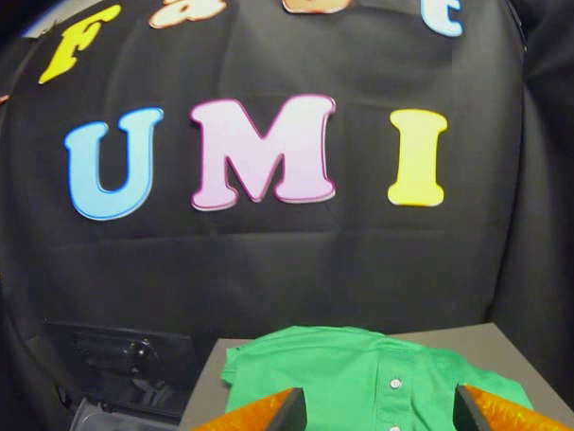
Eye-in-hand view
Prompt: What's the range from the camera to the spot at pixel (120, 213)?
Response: 763mm

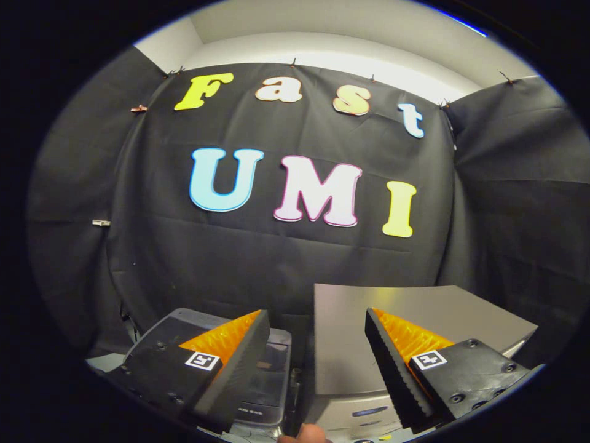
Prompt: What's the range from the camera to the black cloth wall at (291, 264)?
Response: 271mm

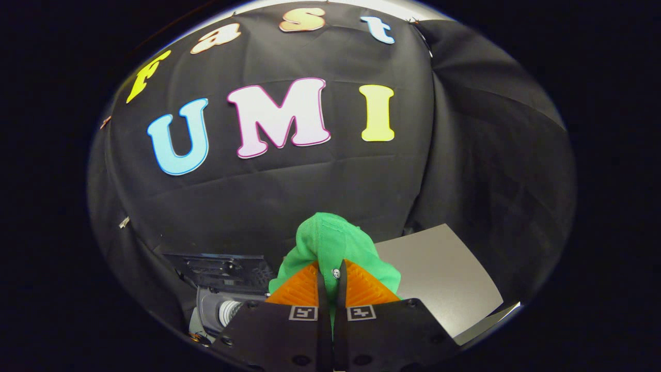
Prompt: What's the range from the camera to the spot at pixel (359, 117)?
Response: 632mm

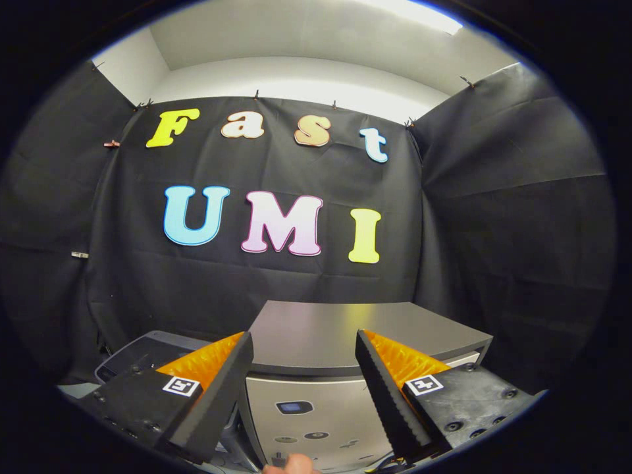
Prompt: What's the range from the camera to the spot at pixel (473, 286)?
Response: 252mm

